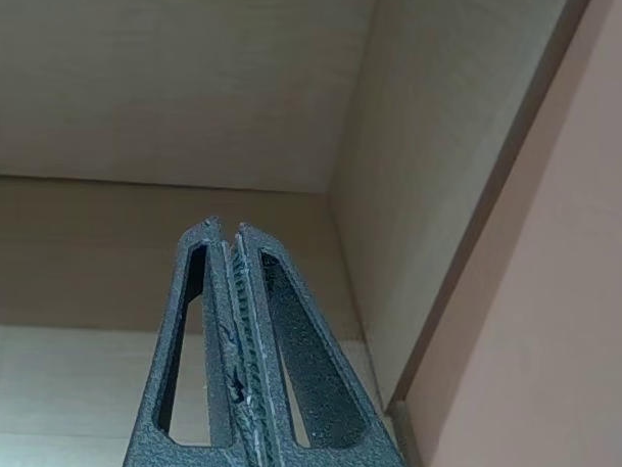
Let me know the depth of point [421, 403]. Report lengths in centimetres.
87 centimetres
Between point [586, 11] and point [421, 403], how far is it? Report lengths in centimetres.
48 centimetres
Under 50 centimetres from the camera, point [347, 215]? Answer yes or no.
No
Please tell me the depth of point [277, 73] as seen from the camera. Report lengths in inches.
46 inches
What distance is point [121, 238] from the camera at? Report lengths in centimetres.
114 centimetres
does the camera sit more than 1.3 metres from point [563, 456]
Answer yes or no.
No
